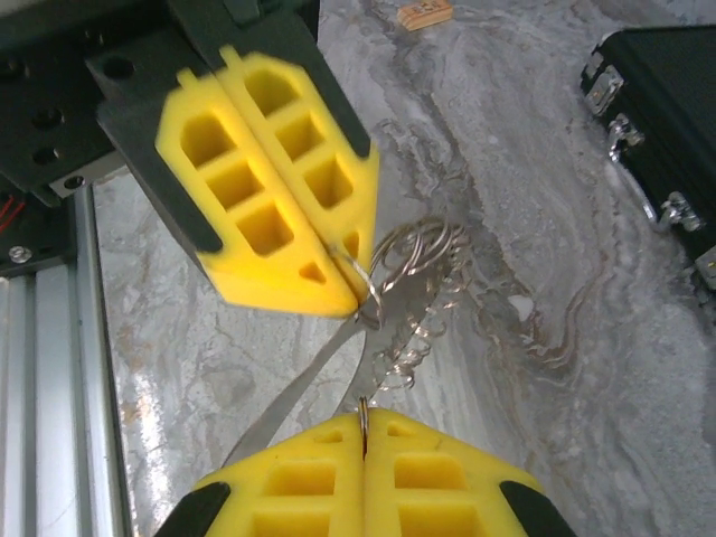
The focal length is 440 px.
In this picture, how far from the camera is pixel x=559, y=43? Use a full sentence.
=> From the lens, pixel x=559, y=43 is about 514 mm away.
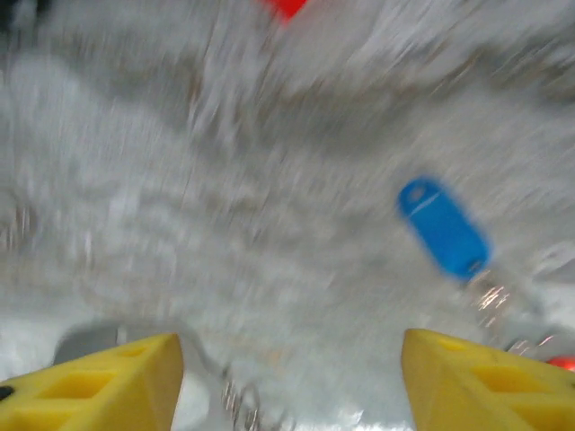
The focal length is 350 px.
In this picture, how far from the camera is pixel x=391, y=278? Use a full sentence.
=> From the lens, pixel x=391, y=278 is about 162 mm away.
